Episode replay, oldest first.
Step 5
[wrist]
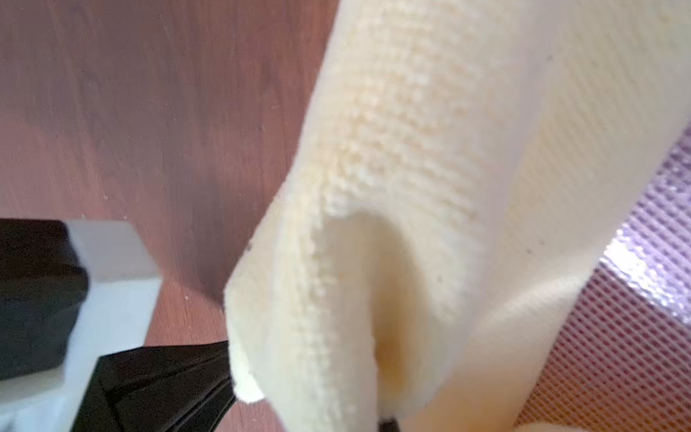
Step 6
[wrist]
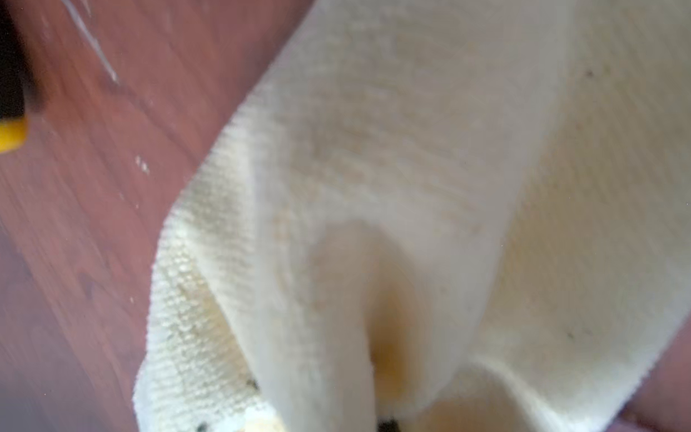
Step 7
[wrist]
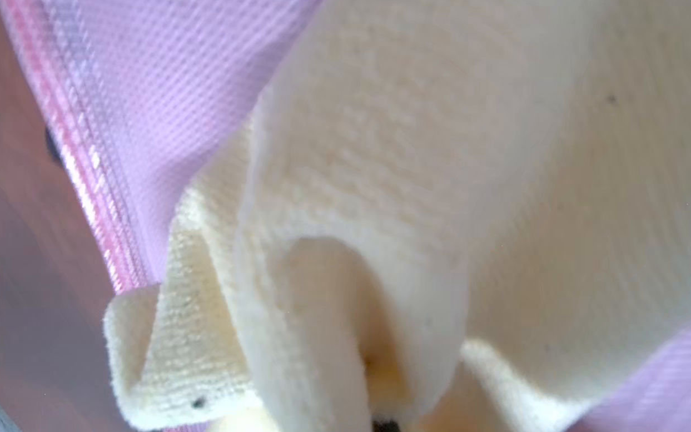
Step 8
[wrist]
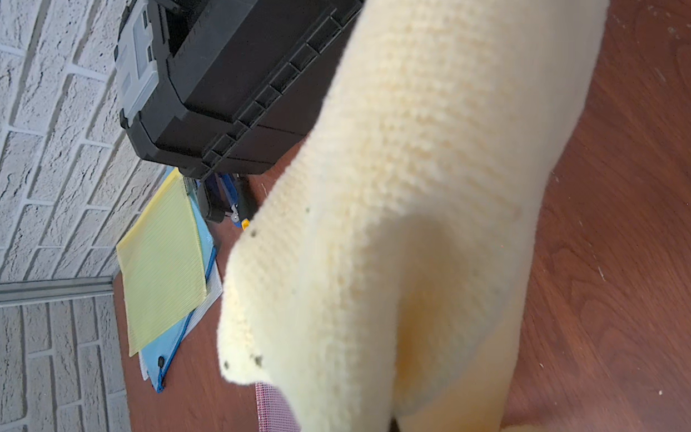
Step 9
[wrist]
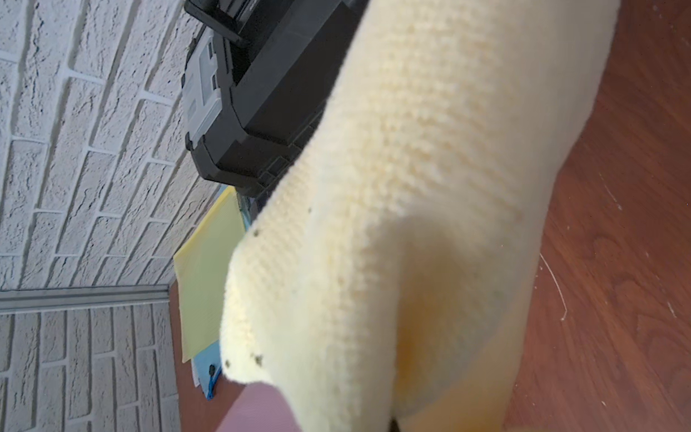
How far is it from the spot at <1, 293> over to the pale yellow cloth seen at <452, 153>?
1141 millimeters
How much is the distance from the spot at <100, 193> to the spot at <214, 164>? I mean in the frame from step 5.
118 millimeters
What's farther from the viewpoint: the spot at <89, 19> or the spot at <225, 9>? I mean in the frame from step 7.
The spot at <89, 19>
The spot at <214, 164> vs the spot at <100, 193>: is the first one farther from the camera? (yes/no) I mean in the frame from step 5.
No
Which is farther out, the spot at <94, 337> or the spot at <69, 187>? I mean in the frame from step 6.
The spot at <94, 337>
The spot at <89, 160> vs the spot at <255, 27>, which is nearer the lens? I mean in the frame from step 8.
The spot at <255, 27>
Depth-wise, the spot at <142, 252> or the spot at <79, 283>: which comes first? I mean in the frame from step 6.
The spot at <142, 252>
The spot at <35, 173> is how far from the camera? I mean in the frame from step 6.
149 millimeters
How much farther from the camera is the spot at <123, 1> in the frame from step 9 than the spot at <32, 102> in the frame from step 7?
314 millimeters
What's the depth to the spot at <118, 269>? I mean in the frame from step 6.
154 millimeters
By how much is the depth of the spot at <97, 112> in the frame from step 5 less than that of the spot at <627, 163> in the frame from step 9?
45 millimeters
